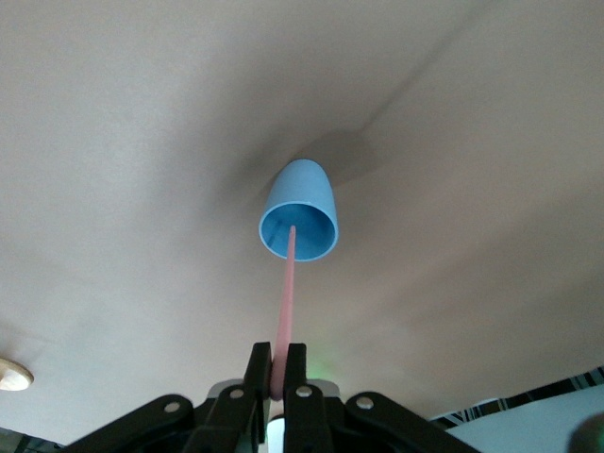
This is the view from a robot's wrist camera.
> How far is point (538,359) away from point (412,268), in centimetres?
about 35.3 centimetres
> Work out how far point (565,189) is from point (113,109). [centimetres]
about 52.5 centimetres
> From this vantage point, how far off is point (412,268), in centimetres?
about 53.4 centimetres
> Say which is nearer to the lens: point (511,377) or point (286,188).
point (286,188)
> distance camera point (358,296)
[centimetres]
about 57.9 centimetres
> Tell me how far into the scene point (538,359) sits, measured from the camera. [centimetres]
about 66.6 centimetres
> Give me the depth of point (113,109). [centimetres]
about 38.7 centimetres
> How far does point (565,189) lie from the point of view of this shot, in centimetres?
about 43.3 centimetres
